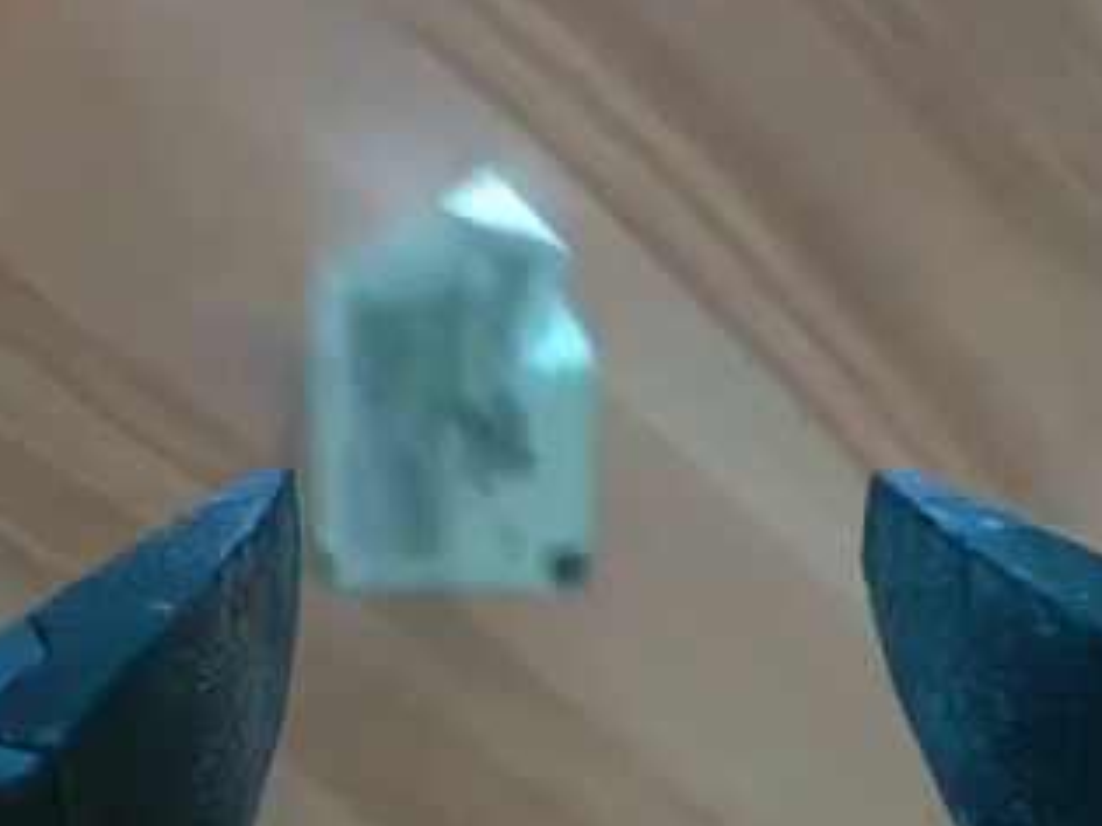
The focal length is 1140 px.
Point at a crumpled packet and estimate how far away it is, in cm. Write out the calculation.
Pixel: (456, 400)
Edge pixels: (306, 381), (592, 381)
Span in pixels = 592 - 306 = 286 px
Physical span ≈ 3.6 cm
Distance = focal length * physical span / span in pixels = 1140 * 3.6 / 286 = 14.3 cm
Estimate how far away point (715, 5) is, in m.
0.127
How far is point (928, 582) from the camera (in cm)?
9.3
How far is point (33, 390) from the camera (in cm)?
14.2
